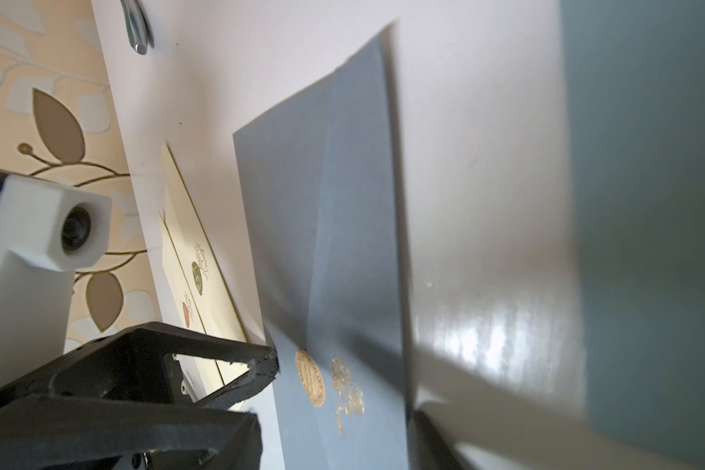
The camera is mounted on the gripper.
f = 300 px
Q: Is the round gold seal off the gripper's direction of travel by a distance of at most 1 cm?
Options: Yes | No
A: No
Q: How do I get the round gold seal near column 307, row 370 to the location of the blue envelope near column 313, row 153? Answer in camera directions: left/right, up/down, forward/back.
Options: 1 cm right, 8 cm up and 4 cm back | 1 cm right, 8 cm down and 4 cm back
A: 1 cm right, 8 cm up and 4 cm back
